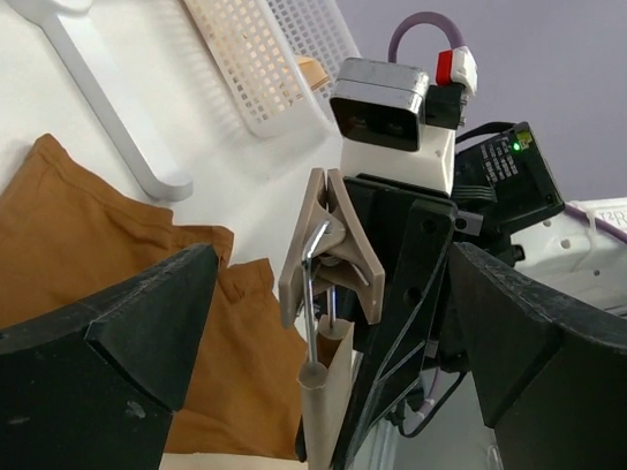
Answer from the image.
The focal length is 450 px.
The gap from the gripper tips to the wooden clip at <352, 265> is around 14 mm.
